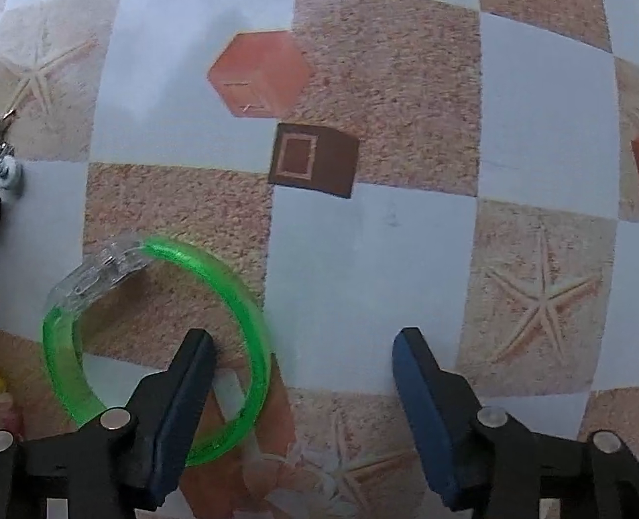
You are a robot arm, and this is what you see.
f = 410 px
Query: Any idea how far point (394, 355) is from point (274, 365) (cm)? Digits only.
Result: 3.8
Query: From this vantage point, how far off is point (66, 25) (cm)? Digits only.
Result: 11.4
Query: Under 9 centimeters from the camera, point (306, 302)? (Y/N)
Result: N.
